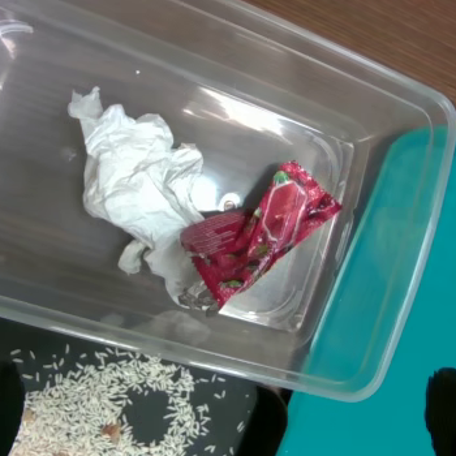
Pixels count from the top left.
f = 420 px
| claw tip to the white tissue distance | 7 in |
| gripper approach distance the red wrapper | 7 in |
